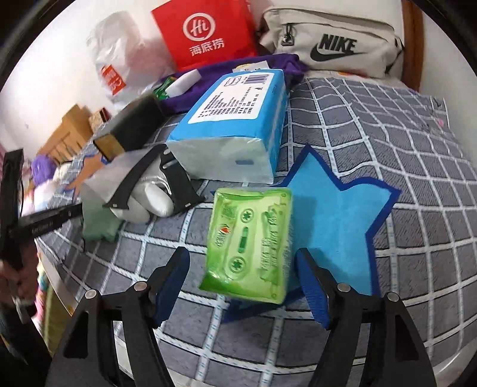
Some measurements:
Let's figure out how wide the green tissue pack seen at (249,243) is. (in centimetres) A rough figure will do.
Maybe 5 centimetres.
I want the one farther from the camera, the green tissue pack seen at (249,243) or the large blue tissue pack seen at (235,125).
Probably the large blue tissue pack.
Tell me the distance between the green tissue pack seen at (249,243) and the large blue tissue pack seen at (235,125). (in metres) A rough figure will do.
Looks like 0.09 metres.
